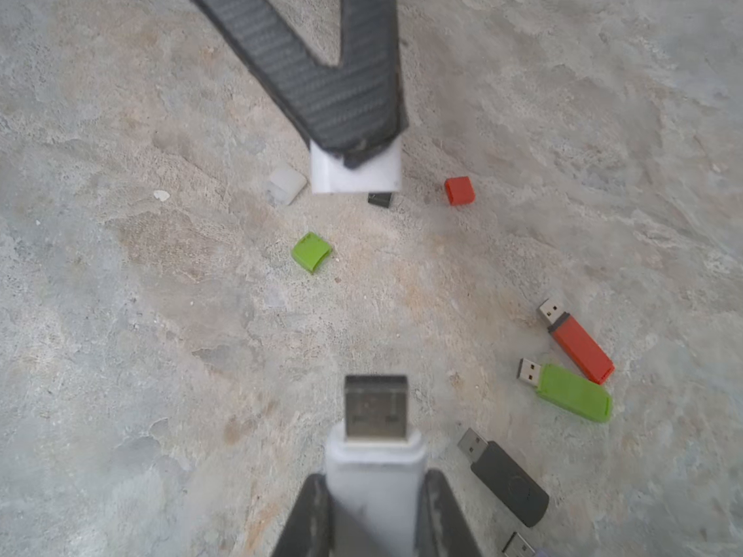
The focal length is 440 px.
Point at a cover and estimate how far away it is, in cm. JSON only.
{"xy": [357, 174], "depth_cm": 8.9}
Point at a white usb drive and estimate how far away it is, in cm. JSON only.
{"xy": [373, 476], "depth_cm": 8.3}
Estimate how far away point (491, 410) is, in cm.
25.4
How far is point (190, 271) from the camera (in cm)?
25.7
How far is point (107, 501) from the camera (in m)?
0.21
